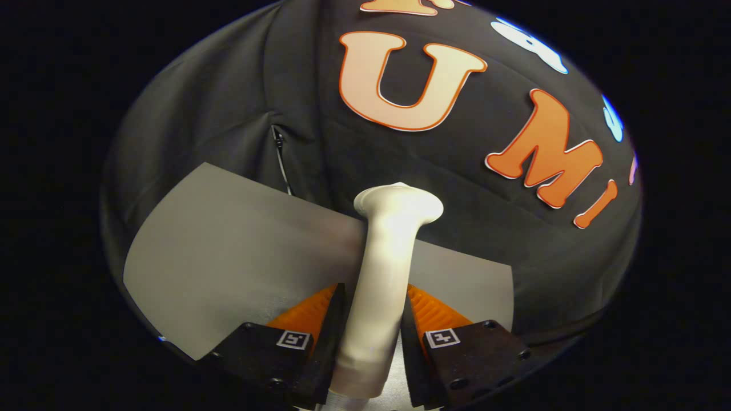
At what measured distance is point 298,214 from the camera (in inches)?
8.13

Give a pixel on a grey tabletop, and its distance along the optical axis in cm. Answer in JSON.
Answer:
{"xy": [228, 257], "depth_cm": 15.1}

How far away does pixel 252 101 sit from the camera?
410mm

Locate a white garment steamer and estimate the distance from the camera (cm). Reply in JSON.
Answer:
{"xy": [384, 268], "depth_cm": 12.9}

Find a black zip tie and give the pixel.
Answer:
(280, 157)

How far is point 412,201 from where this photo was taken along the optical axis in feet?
0.55

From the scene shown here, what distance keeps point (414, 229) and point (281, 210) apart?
152 mm

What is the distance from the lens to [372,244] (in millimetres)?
147

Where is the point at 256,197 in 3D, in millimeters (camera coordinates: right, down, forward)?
(-147, -23, 210)

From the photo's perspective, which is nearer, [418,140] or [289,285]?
[289,285]

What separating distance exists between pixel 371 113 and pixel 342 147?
19.5cm

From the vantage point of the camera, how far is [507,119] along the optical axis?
12.00 inches

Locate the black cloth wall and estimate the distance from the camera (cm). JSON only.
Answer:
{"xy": [228, 114], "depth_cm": 36.1}

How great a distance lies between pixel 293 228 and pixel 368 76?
0.43 meters

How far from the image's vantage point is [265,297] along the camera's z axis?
0.448 ft

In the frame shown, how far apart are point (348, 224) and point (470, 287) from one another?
16.7 cm

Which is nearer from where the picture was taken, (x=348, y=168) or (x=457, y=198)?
(x=457, y=198)

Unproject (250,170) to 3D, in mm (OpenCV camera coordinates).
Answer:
(-443, -180, 578)

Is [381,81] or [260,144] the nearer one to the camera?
[381,81]

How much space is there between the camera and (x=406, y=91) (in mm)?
347

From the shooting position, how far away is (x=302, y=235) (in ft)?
0.62
